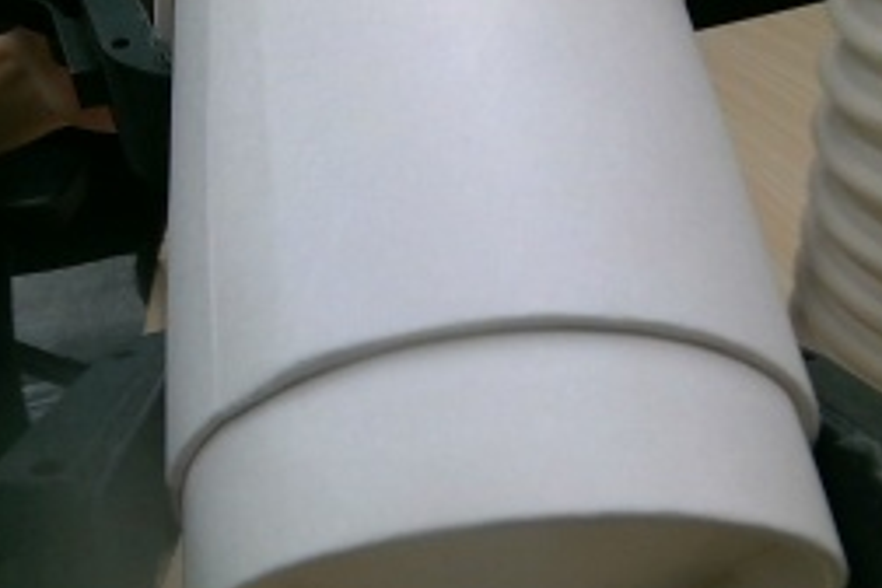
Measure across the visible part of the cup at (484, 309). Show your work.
Physical span ≈ 5.9 cm
Edge pixels: (169, 309), (785, 309)
Span in pixels = 785 - 169 = 616 px
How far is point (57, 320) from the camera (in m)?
1.79
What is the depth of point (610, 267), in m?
0.06
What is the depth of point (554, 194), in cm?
6.3
